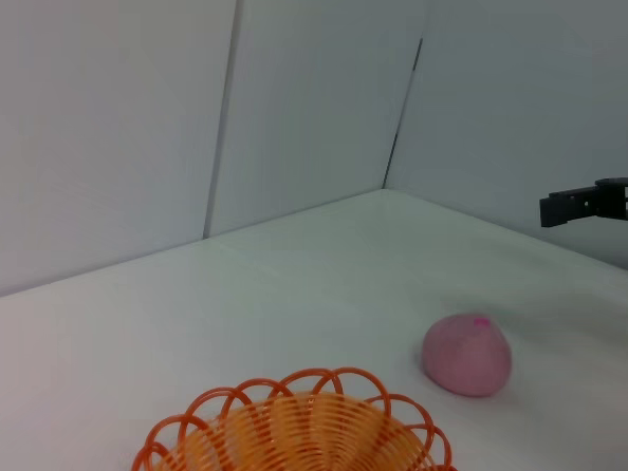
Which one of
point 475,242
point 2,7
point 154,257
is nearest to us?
point 2,7

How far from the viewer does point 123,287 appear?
1.696ft

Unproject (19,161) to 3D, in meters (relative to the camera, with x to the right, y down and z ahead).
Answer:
(-0.199, -0.051, 0.441)

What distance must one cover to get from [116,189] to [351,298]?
0.733 feet

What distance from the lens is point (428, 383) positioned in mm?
474

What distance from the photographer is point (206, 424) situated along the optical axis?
31.9 centimetres

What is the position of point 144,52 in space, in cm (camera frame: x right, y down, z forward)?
(-12.8, -13.8, 48.8)

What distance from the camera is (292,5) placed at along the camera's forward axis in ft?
2.021

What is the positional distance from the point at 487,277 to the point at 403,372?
25.9 centimetres

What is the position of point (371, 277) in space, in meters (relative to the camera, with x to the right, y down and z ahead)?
(0.057, 0.042, 0.639)

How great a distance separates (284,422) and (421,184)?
25.00 inches

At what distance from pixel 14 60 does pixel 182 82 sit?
5.80 inches

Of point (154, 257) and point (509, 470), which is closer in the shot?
point (509, 470)

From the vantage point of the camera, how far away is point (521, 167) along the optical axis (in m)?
0.866

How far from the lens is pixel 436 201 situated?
934mm

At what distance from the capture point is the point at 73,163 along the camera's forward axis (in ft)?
1.557

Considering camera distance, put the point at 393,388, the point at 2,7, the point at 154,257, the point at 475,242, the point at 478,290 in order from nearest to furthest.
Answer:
1. the point at 2,7
2. the point at 393,388
3. the point at 154,257
4. the point at 478,290
5. the point at 475,242

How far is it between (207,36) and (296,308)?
23.9cm

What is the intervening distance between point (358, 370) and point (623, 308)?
0.433 m

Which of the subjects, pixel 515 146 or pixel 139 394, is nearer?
pixel 139 394

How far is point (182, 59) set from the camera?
523 millimetres

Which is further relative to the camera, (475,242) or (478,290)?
(475,242)

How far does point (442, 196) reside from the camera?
92.7cm
